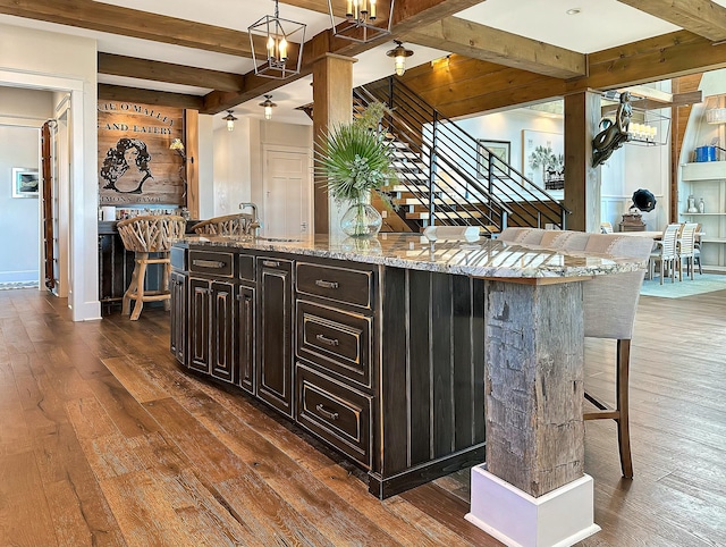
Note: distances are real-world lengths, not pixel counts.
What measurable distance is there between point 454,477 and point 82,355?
303cm

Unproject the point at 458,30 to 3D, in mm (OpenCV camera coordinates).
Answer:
(903, -2293, 5277)

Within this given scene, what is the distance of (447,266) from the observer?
155cm

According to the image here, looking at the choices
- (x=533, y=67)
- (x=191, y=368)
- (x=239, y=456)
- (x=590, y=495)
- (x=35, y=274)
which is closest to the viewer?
(x=590, y=495)

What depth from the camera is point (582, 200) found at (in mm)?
6641

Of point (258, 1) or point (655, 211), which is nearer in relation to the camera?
point (258, 1)

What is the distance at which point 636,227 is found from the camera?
10617mm

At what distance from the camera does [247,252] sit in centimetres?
283

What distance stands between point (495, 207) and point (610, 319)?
6070 millimetres

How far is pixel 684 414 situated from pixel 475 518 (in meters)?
1.54

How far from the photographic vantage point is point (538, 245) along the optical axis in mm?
2439

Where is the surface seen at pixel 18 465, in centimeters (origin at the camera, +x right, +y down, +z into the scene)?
(-133, 75, 217)

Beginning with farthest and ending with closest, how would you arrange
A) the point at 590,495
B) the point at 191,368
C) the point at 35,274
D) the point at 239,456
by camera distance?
1. the point at 35,274
2. the point at 191,368
3. the point at 239,456
4. the point at 590,495

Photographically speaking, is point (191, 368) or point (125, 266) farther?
point (125, 266)

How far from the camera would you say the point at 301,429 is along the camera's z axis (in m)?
2.51

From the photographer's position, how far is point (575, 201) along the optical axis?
22.0 feet

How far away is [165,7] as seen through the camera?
486cm

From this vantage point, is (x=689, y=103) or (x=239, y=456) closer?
(x=239, y=456)

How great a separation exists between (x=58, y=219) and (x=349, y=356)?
21.1 ft

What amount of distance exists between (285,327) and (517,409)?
118 cm

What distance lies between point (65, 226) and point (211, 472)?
227 inches

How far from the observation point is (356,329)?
201 cm

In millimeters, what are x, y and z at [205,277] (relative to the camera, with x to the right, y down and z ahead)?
(-904, 23, 3223)
